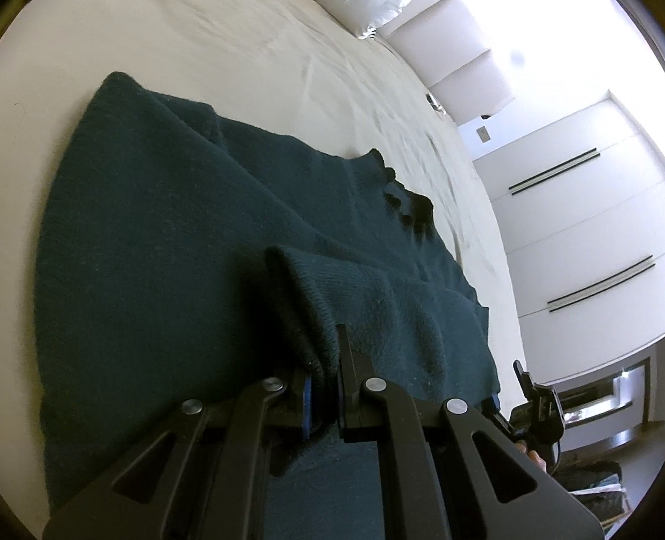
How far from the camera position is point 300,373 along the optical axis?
3.37 inches

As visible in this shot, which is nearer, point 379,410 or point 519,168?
point 379,410

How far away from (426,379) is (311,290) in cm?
12.1

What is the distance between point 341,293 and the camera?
0.123m

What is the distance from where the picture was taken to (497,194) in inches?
74.17

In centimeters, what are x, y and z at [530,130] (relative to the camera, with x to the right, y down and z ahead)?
(184.3, -126.9, 164.7)

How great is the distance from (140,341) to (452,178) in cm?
69.0

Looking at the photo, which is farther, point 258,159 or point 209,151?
point 258,159

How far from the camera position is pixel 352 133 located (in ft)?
0.790

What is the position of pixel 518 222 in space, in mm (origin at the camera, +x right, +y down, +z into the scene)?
(1498, -374, 1702)

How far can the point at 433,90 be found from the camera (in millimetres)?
1339

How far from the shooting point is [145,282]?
7.5cm

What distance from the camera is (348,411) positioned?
0.068m

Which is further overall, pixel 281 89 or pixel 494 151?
pixel 494 151

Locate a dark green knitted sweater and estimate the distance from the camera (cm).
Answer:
(169, 263), 8.3 cm

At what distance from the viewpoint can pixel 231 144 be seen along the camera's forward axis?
124 mm

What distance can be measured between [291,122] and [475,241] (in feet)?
1.664

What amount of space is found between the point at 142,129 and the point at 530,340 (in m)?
2.096

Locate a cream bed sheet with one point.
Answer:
(203, 50)
